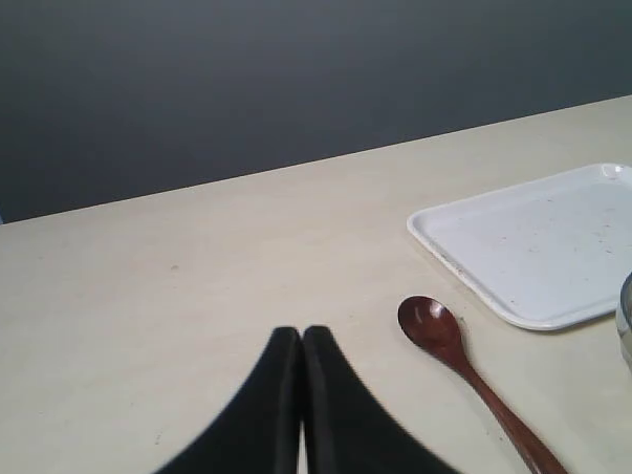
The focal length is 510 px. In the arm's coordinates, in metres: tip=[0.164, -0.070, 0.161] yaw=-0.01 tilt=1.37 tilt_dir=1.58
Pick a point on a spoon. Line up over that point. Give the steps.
Spoon: at (473, 375)
Going straight down, the gripper lands: below the image
Error right in the image ≈ 0.099 m
Error up in the image ≈ 0.157 m
Image right, in the arm's axes = (cos(yaw), sin(yaw)) = (cos(-0.01), sin(-0.01)) = (1.000, -0.010)
Image up, in the arm's axes = (-sin(yaw), cos(yaw)) = (0.010, 1.000)
Move = error right × image right + error up × image up = 0.099 × (1.000, -0.010) + 0.157 × (0.010, 1.000) = (0.101, 0.156) m
Target = tip + move = (0.164, -0.070) + (0.101, 0.156) = (0.265, 0.086) m
Distance to move = √(0.101² + 0.156²) = 0.186 m
Already lined up (within 0.02 m)? 0.186 ≥ 0.02, so no
